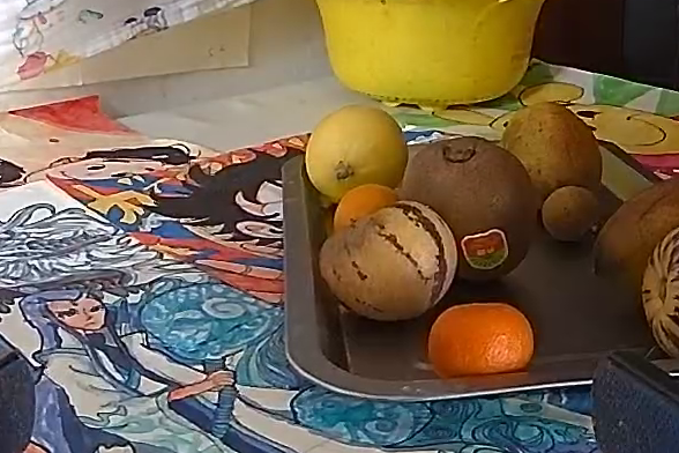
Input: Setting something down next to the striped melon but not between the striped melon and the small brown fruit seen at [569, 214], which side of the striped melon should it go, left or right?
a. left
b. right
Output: a
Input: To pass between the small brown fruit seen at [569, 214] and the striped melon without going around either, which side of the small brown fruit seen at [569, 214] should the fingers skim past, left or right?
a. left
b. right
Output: a
